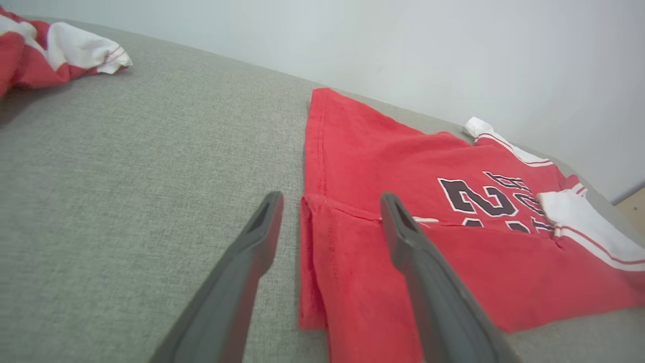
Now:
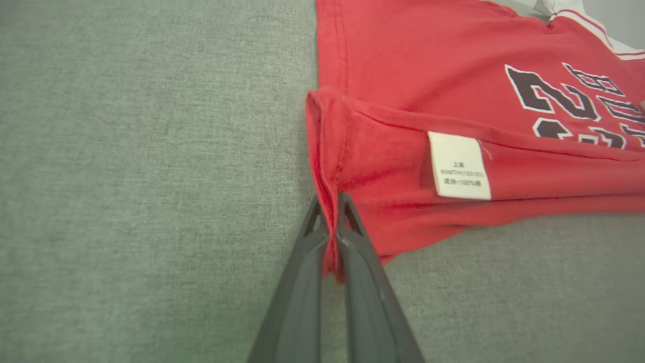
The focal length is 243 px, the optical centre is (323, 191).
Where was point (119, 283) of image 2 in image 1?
out of view
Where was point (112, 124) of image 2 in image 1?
[99, 342]
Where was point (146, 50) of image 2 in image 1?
[144, 240]
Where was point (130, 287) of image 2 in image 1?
out of view
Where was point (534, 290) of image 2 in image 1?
out of view
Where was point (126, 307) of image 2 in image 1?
out of view
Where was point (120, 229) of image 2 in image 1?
out of view
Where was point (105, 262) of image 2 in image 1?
out of view
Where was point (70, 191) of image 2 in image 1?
out of view
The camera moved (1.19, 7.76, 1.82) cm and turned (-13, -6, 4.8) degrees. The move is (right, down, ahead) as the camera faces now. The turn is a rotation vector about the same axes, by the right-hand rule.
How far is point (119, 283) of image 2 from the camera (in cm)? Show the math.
Match in image 1: out of view, so can't triangulate
Depth by eye ≈ 8.2 cm
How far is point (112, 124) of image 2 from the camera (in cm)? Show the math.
Match in image 1: (99, 342)
Lens distortion: too large to triangulate
Depth by eye ≈ 10.2 cm
